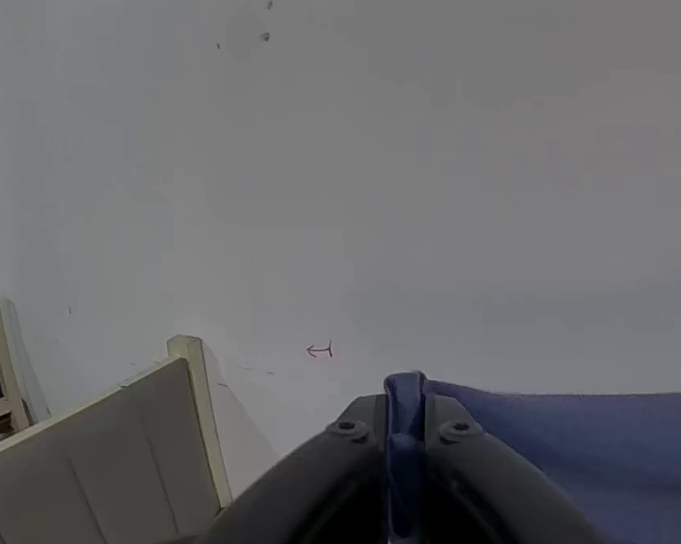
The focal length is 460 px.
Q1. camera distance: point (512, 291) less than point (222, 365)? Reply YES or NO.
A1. YES

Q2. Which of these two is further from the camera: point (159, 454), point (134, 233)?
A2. Point (134, 233)

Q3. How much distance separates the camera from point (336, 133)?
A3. 0.688 m

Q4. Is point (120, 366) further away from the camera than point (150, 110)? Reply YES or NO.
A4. YES

